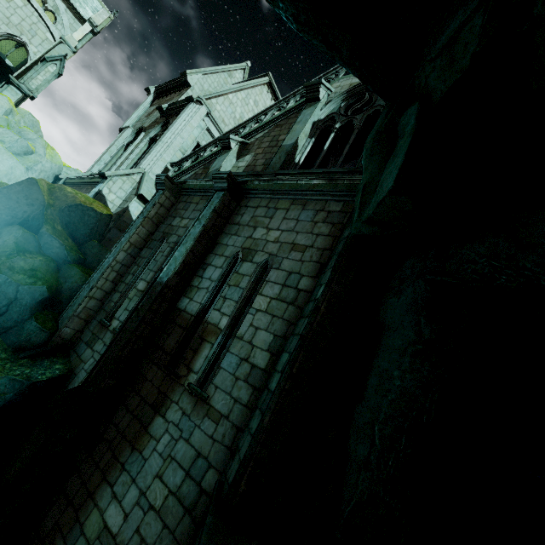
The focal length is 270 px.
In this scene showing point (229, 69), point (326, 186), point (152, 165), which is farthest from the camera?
point (229, 69)

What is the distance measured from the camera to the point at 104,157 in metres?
18.1

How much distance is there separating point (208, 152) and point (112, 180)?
4.56 metres

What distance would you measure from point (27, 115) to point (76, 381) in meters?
17.8

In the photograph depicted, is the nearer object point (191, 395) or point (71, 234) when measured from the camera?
point (191, 395)

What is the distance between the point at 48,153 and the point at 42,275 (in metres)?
12.6

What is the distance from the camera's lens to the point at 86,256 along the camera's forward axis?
31.7 feet

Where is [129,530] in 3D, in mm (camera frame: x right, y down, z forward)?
(-2281, 4109, 4332)

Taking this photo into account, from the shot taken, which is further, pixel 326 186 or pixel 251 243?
pixel 251 243

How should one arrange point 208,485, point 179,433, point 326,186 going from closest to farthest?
point 208,485
point 179,433
point 326,186

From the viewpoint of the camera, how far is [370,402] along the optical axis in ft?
12.2

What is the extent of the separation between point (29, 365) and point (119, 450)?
3.79 meters

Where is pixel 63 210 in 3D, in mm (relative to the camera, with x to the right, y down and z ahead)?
(-7264, -2145, 9469)

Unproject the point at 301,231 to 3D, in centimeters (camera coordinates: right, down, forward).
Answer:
(65, -94, 621)

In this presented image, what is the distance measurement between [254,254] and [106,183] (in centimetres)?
988

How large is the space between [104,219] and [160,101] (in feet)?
45.6

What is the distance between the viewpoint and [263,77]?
1830 cm

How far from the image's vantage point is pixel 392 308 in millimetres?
4234

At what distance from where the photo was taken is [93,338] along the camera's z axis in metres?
7.76

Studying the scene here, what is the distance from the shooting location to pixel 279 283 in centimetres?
570

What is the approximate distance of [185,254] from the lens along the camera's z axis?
6805mm

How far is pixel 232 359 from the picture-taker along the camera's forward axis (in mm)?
5281

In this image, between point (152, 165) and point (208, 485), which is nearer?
point (208, 485)
